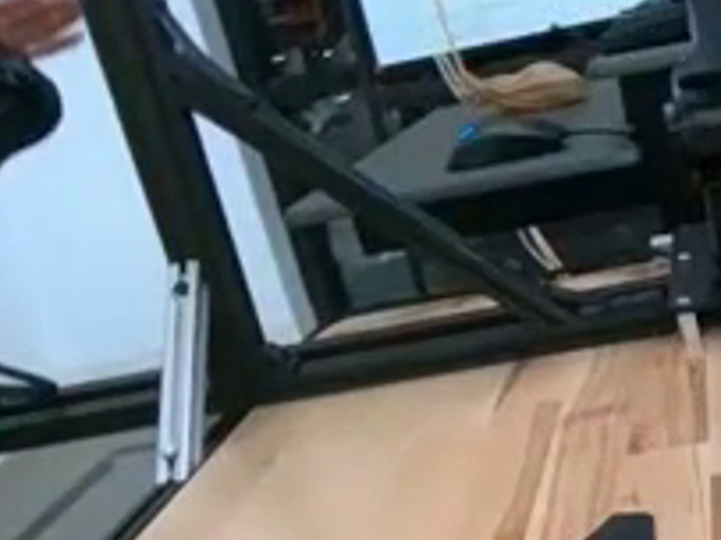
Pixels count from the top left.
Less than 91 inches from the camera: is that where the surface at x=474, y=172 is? Yes
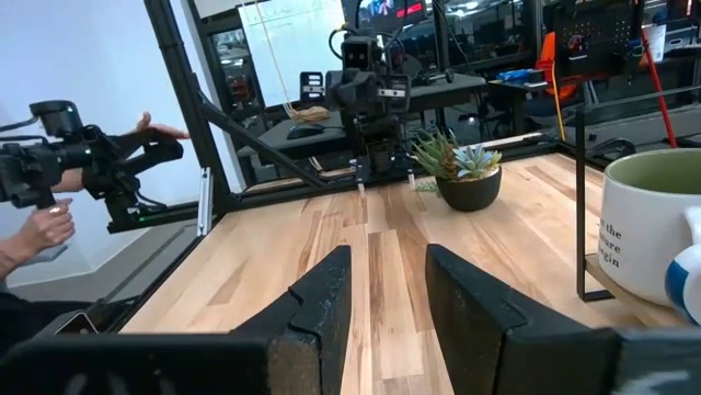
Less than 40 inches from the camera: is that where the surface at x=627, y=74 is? No
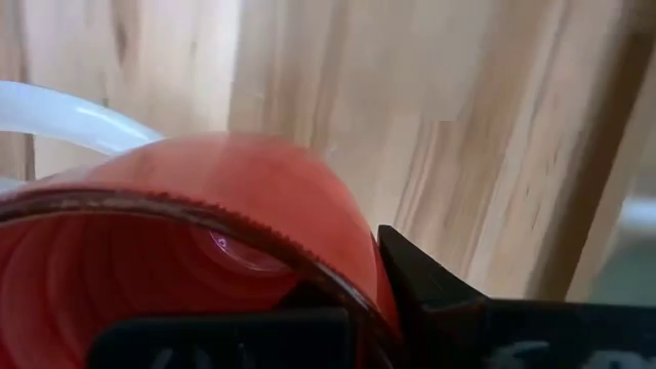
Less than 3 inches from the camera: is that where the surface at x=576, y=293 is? No
